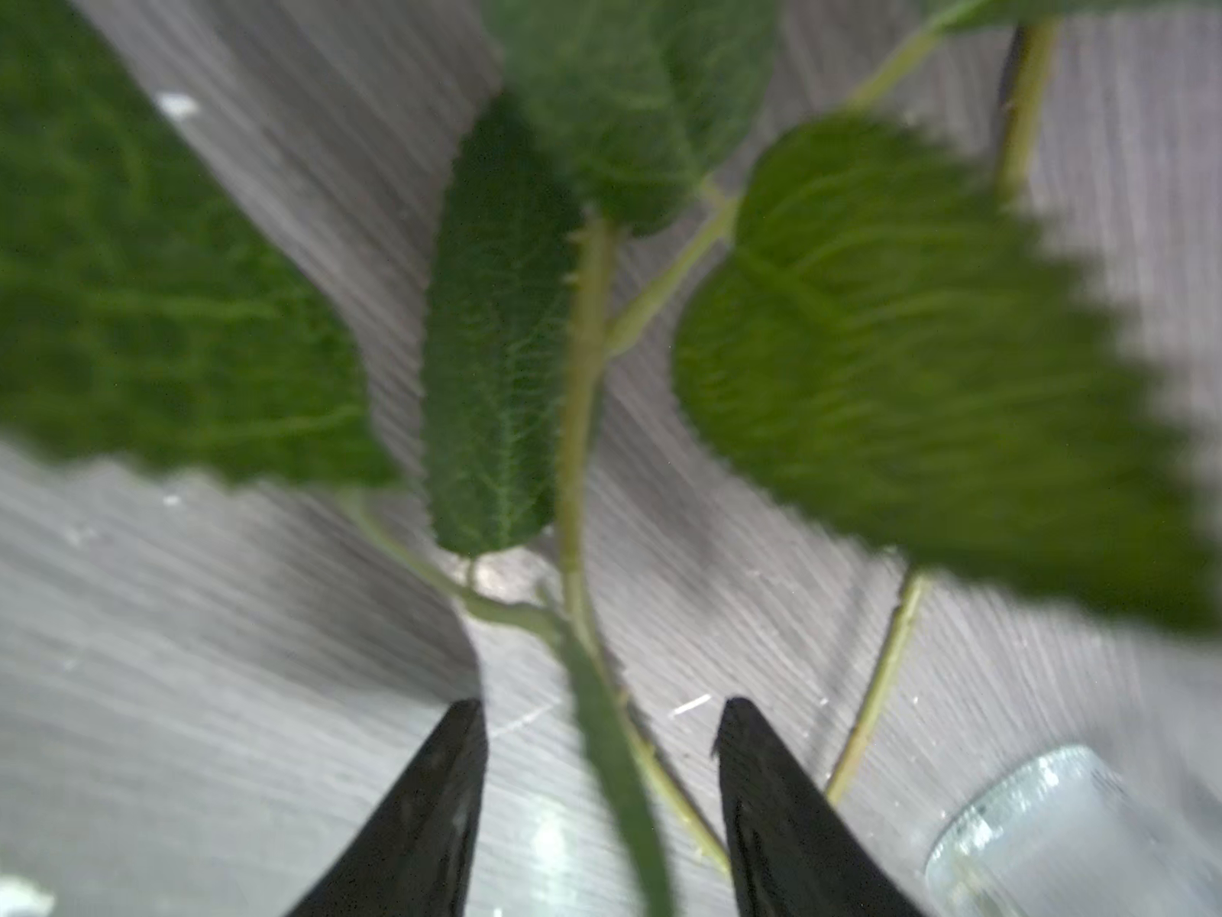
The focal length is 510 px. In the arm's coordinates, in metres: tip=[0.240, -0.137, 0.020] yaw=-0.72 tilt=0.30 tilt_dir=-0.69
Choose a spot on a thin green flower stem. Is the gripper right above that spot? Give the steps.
Thin green flower stem: at (626, 329)
Spot straight below the gripper: (572, 673)
Gap right in the picture ≈ 0.009 m
Gap up in the picture ≈ 0.067 m
Picture right, in the arm's axes = (cos(yaw), sin(yaw)) = (cos(-0.72), sin(-0.72)) = (0.752, -0.659)
Picture up, in the arm's axes = (-sin(yaw), cos(yaw)) = (0.659, 0.752)
Move = gap right * picture right + gap up * picture up = 0.009 * (0.752, -0.659) + 0.067 * (0.659, 0.752) = (0.051, 0.044) m
Target = tip + move = (0.240, -0.137) + (0.051, 0.044) = (0.291, -0.093) m
Distance to move = sqrt(0.051^2 + 0.044^2) = 0.067 m
Lined up (within 0.02 m)? 0.067 >= 0.02, so no
